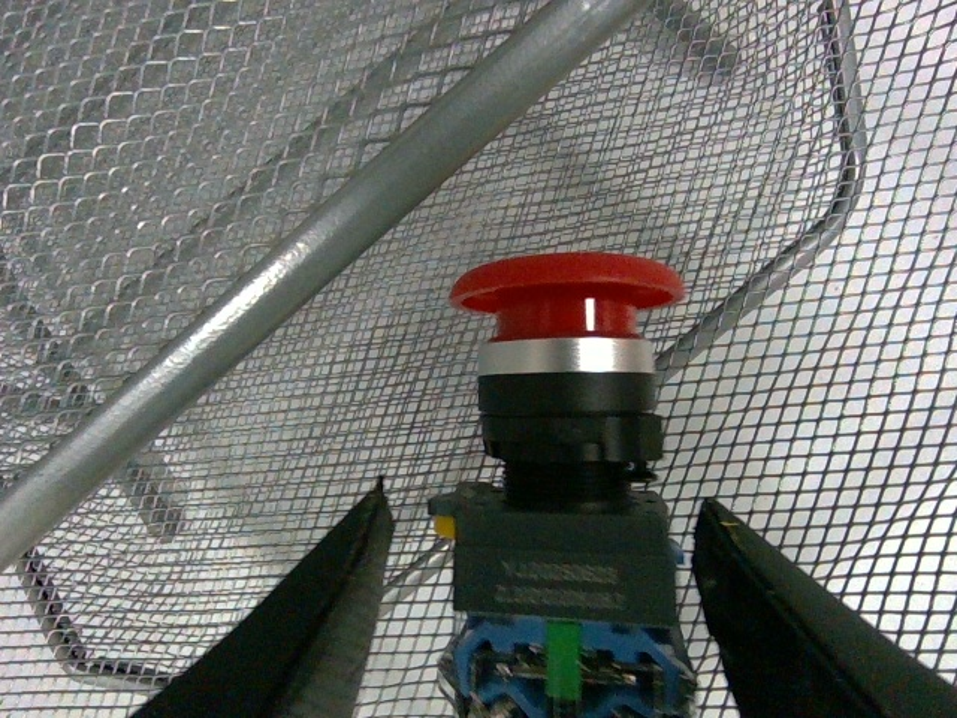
gripper line to the button at pixel <568, 301>, vertical (wrist cam) = Up 3.2 cm.
viewer distance to the button at pixel <568, 301> = 9.4 cm.
the button at pixel <568, 301> offset from gripper (L/R) = Right 0.5 cm.
